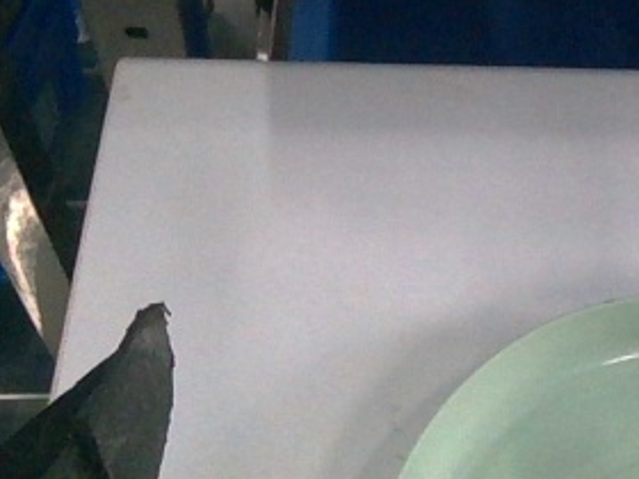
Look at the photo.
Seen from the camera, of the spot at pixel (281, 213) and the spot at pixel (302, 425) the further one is the spot at pixel (281, 213).
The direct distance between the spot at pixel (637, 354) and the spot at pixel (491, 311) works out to 4.5 centimetres.
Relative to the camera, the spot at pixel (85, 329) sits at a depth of 27.7 centimetres.
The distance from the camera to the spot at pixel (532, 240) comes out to 29.0 centimetres.
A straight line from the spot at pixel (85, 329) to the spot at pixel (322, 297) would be 6.8 centimetres long.
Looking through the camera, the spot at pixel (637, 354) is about 26.2 centimetres away.
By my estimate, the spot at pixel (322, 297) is 28.1 centimetres from the camera.
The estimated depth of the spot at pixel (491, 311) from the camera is 27.4 centimetres.
